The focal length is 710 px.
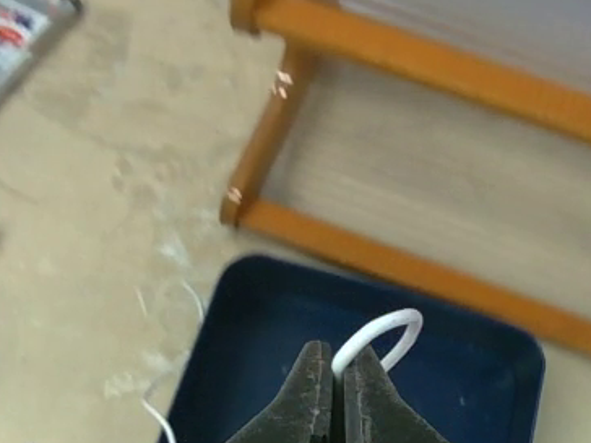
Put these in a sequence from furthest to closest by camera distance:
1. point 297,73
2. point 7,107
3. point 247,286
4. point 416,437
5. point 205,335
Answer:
point 7,107, point 297,73, point 247,286, point 205,335, point 416,437

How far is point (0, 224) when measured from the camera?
1.502 feet

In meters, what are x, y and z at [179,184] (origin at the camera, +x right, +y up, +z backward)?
(-0.075, 0.023, -0.472)

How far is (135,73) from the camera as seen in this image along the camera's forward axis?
509 millimetres

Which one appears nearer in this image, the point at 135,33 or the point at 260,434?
the point at 260,434

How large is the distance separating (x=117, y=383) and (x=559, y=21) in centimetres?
35.8

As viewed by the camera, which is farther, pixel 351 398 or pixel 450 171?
pixel 450 171

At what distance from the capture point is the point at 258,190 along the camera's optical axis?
461 mm

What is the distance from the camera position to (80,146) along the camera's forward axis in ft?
1.585

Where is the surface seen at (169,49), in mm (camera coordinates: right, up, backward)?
(-88, 120, -518)

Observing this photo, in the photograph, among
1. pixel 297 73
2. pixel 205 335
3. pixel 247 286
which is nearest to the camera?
pixel 205 335

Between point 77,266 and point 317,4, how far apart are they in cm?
22.5

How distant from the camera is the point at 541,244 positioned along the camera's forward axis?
45.3 centimetres

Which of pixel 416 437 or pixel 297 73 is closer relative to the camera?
pixel 416 437

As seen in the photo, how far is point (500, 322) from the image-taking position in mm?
374

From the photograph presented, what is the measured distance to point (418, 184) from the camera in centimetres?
47.2

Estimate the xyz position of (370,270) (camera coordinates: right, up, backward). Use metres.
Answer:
(0.046, -0.029, -0.419)

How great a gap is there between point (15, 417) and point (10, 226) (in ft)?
0.400

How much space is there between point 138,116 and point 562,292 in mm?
305

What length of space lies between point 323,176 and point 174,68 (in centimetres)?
13.4

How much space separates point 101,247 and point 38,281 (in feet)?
0.140

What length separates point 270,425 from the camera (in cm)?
9.6

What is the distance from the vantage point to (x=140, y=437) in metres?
0.401
